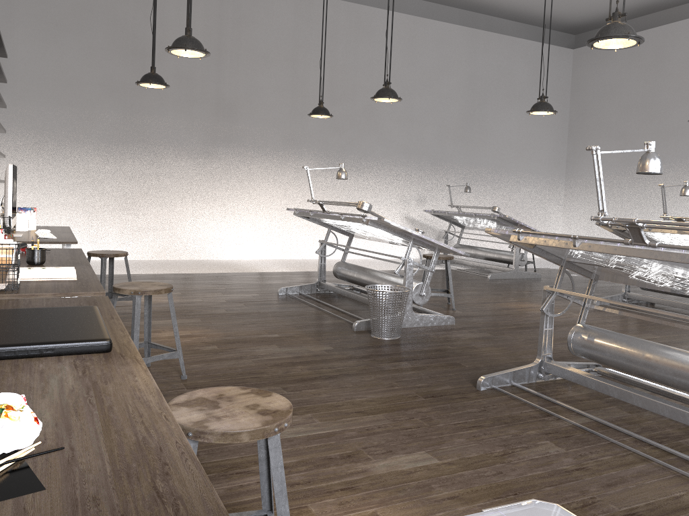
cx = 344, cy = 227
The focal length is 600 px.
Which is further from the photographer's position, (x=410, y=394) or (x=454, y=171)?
(x=454, y=171)

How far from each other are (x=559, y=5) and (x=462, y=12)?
1801 mm

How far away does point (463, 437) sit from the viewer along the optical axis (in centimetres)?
268

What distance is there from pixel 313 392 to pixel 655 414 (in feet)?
5.85

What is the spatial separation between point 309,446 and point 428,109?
29.8 ft

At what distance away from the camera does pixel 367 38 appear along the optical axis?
33.6 ft

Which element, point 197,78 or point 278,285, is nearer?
point 278,285

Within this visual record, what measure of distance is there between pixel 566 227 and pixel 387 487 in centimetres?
1125

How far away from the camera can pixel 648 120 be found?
10.8 metres

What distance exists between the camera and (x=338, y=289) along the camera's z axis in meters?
6.02

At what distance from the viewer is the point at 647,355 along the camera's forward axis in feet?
10.1

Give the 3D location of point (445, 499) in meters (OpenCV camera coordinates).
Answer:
(0.36, 0.96, 2.11)

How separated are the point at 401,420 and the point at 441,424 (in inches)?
7.5

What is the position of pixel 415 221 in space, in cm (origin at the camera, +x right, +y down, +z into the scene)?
(130, -10, 1091)

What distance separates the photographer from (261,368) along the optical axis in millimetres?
3589

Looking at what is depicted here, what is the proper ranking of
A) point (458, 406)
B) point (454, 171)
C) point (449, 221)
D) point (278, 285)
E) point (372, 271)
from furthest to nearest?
point (454, 171) > point (449, 221) > point (278, 285) > point (372, 271) > point (458, 406)

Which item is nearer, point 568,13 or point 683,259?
point 683,259

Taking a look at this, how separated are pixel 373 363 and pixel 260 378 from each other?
0.79 meters

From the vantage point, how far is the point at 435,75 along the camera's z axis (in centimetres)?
1090

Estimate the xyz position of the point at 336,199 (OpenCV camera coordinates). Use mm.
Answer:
(-143, -462, 10161)

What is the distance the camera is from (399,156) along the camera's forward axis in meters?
10.7

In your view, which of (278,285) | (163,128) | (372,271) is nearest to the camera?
(372,271)

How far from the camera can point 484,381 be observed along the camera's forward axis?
339 cm
